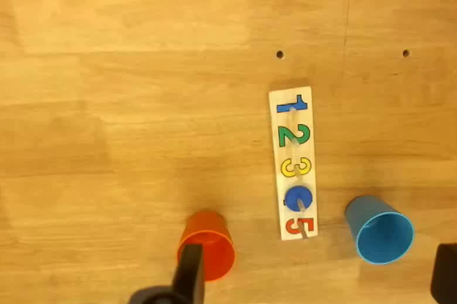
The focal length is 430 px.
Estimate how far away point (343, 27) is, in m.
0.52
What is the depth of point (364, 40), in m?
0.53
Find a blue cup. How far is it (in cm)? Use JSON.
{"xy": [384, 236], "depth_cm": 60.9}
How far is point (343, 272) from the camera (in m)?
0.67
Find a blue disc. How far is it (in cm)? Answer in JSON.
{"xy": [298, 199], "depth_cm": 60.4}
